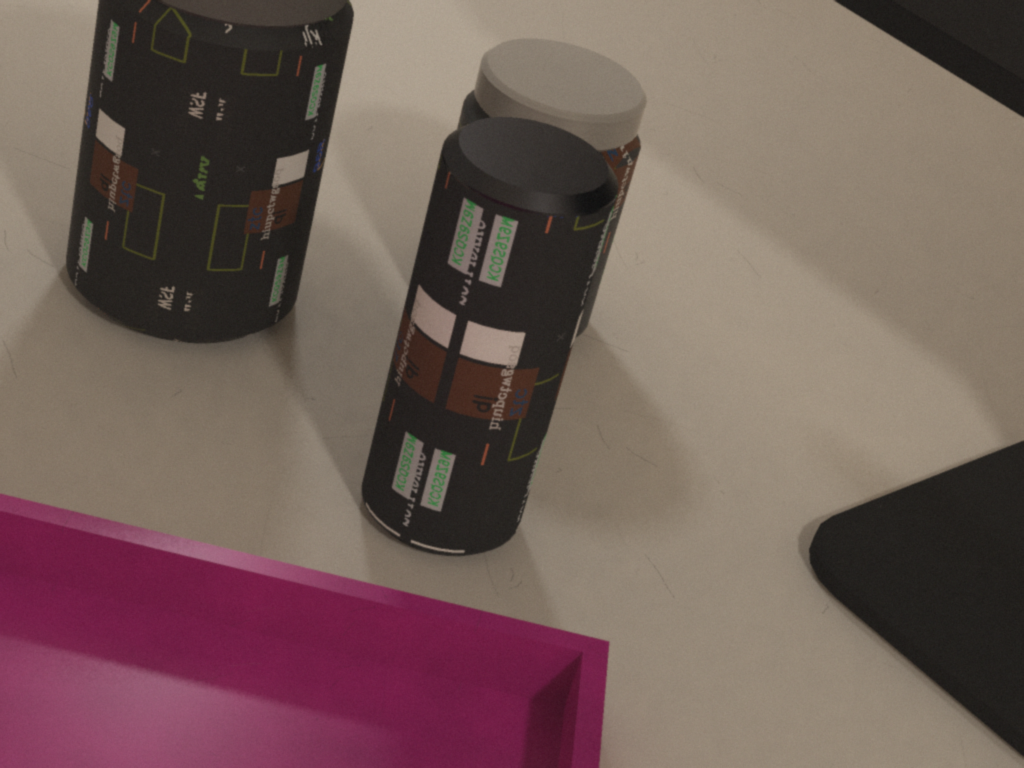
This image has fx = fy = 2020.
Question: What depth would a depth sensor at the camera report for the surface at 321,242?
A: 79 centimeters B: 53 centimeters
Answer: A

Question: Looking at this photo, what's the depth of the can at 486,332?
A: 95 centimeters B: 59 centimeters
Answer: B

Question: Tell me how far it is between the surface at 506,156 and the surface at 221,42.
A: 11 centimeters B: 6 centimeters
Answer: A

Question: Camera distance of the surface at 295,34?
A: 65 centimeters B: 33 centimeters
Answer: A

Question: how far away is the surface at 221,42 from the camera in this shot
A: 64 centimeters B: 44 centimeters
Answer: A

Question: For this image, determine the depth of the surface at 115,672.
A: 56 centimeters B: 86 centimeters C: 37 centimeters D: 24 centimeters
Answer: A

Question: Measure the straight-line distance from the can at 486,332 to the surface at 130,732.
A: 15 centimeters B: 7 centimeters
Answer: A

